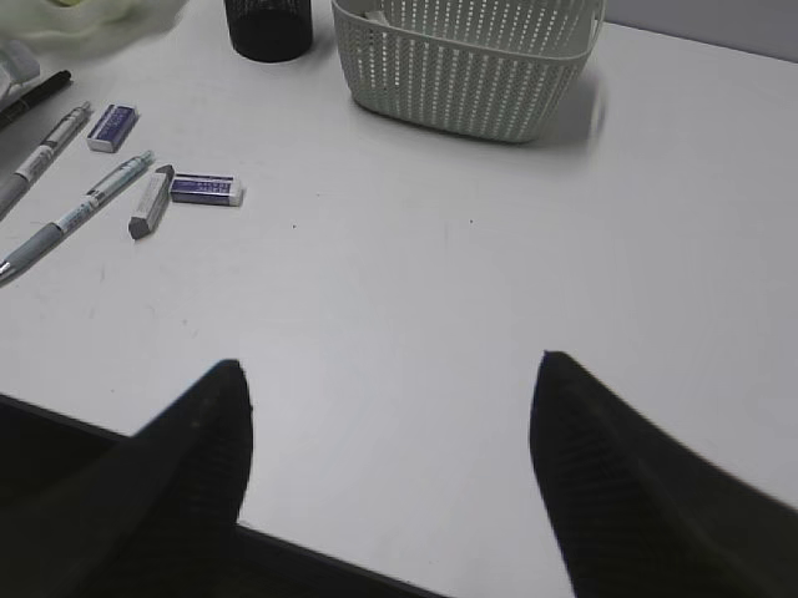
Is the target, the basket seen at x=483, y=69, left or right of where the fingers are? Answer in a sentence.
To line up with the basket, the gripper must shift right.

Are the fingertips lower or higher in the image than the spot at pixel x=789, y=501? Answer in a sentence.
The fingertips are higher in the image.

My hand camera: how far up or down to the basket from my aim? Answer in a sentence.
The gripper's vertical error to the basket, expressed in its own frame, is 1.0 in up.

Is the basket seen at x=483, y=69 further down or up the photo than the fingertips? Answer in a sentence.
In the photo, the basket seen at x=483, y=69 appears further up.

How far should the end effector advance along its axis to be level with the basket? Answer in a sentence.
The fingertips would draw level with the basket after a forward move of 14.7 in.

